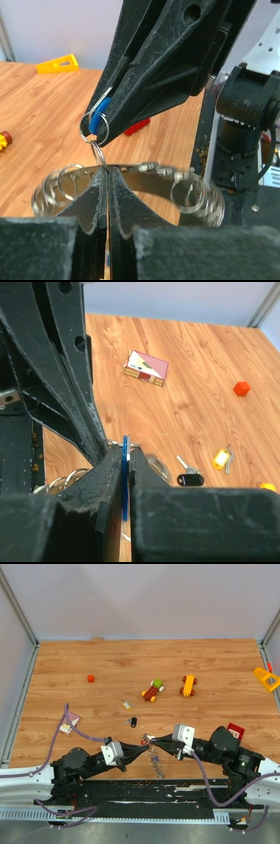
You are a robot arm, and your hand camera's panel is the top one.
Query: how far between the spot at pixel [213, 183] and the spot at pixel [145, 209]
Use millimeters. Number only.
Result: 354
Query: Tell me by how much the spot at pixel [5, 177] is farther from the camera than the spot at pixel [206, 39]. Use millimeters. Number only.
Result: 277
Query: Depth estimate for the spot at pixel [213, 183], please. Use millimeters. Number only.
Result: 417
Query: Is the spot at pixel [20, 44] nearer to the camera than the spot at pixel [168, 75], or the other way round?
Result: spot at pixel [168, 75]
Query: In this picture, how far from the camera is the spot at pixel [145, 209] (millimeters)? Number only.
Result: 85
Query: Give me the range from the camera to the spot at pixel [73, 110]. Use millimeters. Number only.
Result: 585
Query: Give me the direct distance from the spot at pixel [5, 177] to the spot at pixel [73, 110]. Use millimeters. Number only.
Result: 225
